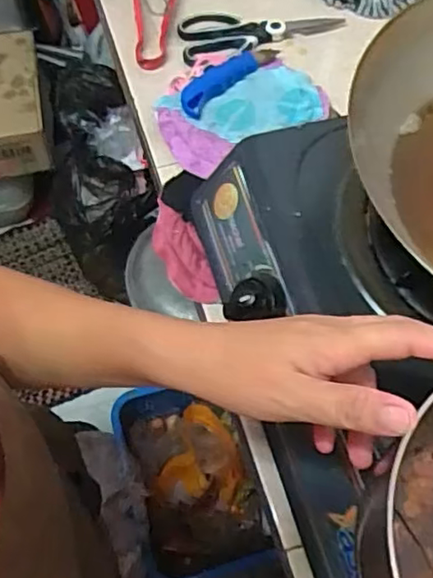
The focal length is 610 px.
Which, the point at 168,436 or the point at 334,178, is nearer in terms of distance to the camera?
the point at 334,178

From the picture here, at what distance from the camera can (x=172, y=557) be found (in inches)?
44.33

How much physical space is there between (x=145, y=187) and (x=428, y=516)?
903 mm

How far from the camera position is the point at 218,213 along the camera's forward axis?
0.56 metres

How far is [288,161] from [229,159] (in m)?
0.05

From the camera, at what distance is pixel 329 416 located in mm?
295

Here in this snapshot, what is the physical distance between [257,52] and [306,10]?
96 mm

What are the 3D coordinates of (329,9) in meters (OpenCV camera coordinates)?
(0.134, -0.336, 0.763)

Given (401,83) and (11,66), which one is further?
(11,66)

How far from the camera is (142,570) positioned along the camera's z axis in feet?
3.29

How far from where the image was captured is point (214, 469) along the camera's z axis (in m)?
1.10

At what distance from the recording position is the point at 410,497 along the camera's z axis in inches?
15.30

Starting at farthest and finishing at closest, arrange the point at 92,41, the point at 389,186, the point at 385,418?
the point at 92,41, the point at 389,186, the point at 385,418

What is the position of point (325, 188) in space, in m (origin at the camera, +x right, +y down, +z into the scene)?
(0.088, -0.082, 0.513)

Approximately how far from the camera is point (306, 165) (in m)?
0.52

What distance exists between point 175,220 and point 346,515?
1.056ft

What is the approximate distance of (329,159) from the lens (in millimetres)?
519

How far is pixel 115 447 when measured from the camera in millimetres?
1067

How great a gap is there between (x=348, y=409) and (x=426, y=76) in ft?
1.03

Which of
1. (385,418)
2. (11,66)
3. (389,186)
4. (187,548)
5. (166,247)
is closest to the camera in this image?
(385,418)

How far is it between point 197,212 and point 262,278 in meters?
0.12

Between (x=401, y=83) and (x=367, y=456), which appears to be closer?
(x=367, y=456)

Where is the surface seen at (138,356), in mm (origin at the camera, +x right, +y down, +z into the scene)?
(-43, 37, 327)
